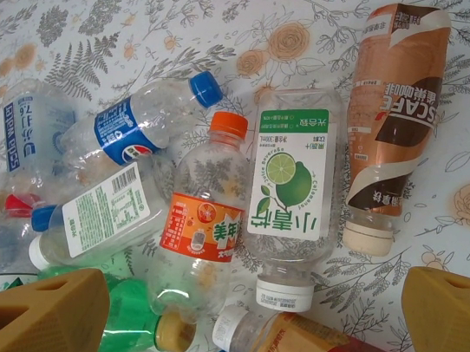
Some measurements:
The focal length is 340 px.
Input: If the gripper is at the image centre, which way, right or left, must it move in the image to reach the brown coffee bottle at 395,114?
Output: right
Input: Which has fewer pixel columns between it and the image's left edge: the brown coffee bottle at 395,114 or the orange label at 205,222?
Output: the orange label
Input: Measuring distance in pixels from the image's bottom edge, which of the green lime label at 289,183 or the brown coffee bottle at 395,114 is farther?
Output: the brown coffee bottle
Input: Picture a shutter sliding down over the image from the top. Which gets covered first: the orange label at 205,222 or the brown coffee bottle at 395,114?
Output: the brown coffee bottle
Input: If this photo were mirrored by mistake, on which side of the green lime label at 289,183 would the orange label at 205,222 appear, right or left?
Output: right
